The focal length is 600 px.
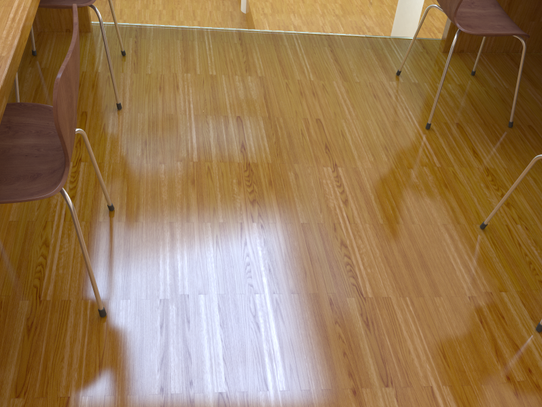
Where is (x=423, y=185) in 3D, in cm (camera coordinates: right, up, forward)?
(54, 6, 211)

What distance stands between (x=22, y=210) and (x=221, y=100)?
892mm

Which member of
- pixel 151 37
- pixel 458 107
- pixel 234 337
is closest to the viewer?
pixel 234 337

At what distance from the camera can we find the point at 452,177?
216cm

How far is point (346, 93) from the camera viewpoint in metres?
2.53

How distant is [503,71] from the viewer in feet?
9.11

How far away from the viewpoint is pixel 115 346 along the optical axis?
5.09ft

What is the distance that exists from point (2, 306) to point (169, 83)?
1.18m

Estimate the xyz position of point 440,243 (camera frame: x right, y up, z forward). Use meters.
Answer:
(0.54, -0.13, 1.90)

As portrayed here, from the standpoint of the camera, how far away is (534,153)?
2.30 m

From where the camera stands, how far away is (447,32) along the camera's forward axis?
9.19 ft

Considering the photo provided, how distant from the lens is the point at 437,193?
208 cm

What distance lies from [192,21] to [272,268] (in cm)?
152

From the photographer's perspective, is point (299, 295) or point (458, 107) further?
point (458, 107)

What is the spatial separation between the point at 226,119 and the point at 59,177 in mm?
989

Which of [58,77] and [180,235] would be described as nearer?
[58,77]

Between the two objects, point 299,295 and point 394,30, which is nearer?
point 299,295

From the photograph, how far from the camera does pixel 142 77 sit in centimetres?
250

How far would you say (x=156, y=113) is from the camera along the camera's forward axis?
232 centimetres

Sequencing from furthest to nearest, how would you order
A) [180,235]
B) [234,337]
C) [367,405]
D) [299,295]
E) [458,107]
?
[458,107] > [180,235] > [299,295] > [234,337] > [367,405]

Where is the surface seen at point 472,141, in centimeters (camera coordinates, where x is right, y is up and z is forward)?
(79, 24, 233)

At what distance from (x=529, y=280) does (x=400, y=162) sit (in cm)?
63

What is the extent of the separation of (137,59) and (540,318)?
6.15ft
